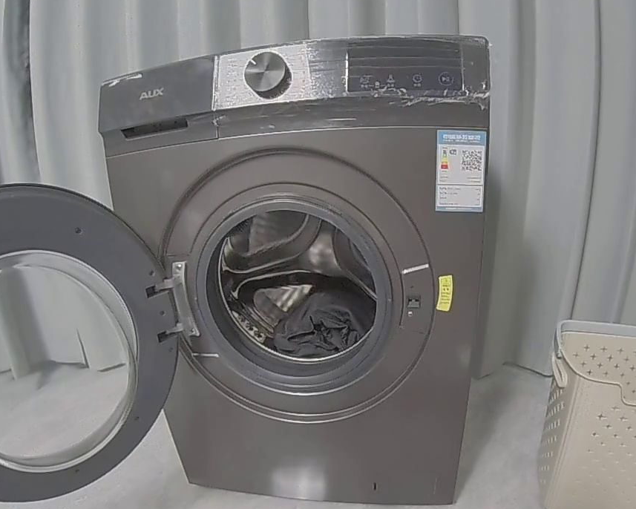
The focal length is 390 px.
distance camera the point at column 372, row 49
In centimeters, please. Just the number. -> 49.7
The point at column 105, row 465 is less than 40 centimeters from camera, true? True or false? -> False
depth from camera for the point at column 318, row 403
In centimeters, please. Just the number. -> 64.4
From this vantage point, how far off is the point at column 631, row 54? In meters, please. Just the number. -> 0.829
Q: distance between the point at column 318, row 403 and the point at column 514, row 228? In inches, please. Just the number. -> 30.6
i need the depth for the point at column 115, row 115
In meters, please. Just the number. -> 0.583
